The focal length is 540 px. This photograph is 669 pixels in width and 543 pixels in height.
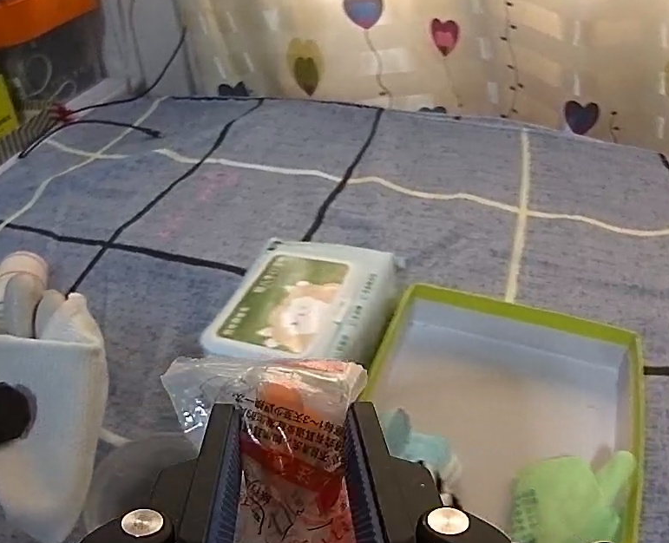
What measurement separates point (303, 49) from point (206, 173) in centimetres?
22.7

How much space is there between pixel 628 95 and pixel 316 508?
639 millimetres

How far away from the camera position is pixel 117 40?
80.8 cm

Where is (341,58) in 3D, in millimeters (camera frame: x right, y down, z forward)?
(12, -256, 609)

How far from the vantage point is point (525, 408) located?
29.9 centimetres

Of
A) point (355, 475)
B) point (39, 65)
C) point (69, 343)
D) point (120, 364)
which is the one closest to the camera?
point (355, 475)

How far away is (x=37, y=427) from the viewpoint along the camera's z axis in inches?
5.87

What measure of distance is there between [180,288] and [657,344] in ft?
1.16

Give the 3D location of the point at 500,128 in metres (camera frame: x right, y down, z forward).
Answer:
(0.186, -0.158, 0.560)

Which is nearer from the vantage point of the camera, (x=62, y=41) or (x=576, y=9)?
(x=576, y=9)

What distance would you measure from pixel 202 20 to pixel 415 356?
51.8cm

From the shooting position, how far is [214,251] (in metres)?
0.42

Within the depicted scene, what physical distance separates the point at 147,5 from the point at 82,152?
0.32 m

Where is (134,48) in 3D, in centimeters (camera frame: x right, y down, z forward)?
(-33.7, -38.7, 81.4)

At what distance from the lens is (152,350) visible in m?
0.35

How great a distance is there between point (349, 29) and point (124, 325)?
0.42m

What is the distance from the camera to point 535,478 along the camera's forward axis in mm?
254

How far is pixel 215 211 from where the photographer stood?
1.557 ft

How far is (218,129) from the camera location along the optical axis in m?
0.59

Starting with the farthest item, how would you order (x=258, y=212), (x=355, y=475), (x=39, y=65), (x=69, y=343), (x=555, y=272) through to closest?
(x=39, y=65)
(x=258, y=212)
(x=555, y=272)
(x=69, y=343)
(x=355, y=475)

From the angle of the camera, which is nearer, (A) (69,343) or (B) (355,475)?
(B) (355,475)

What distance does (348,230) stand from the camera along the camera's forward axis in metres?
0.44
